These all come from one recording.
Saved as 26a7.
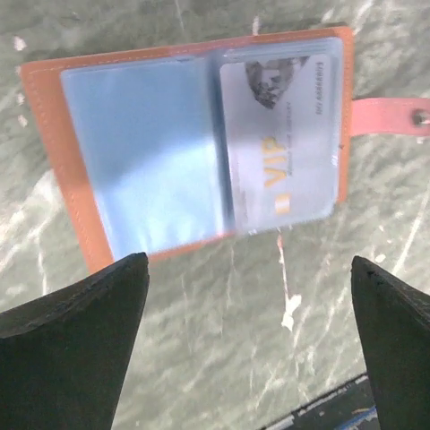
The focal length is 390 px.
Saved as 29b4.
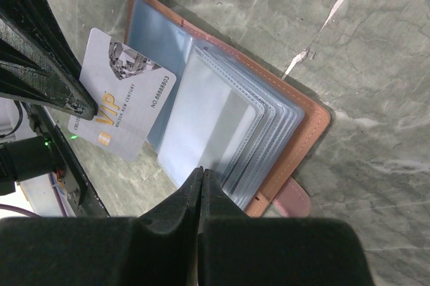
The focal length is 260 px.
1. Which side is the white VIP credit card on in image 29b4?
left
